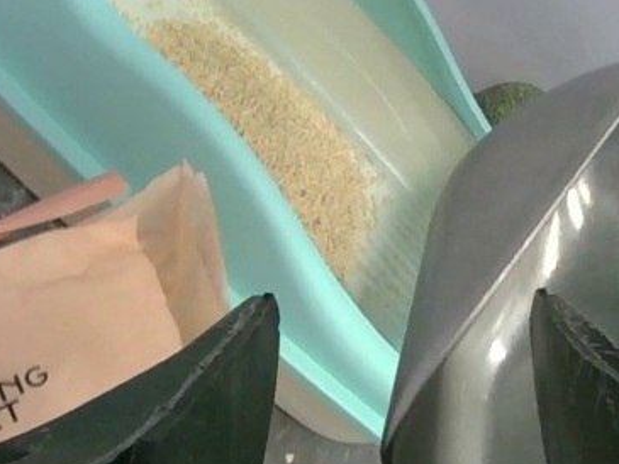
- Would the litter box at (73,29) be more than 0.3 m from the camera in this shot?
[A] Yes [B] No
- [A] Yes
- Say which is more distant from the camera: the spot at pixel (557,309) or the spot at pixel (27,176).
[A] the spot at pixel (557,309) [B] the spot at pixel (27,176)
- [B] the spot at pixel (27,176)
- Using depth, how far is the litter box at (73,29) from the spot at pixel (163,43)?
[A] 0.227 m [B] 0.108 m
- [A] 0.227 m
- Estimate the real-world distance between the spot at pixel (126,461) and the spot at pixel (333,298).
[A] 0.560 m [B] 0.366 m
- [B] 0.366 m
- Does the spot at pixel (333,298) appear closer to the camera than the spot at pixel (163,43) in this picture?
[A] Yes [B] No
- [A] Yes
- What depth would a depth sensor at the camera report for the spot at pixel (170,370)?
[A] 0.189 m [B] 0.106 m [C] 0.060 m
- [B] 0.106 m
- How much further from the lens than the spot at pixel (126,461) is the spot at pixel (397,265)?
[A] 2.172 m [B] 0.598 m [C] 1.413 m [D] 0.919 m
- [B] 0.598 m
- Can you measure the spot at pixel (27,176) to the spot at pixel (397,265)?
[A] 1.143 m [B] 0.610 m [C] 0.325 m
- [C] 0.325 m
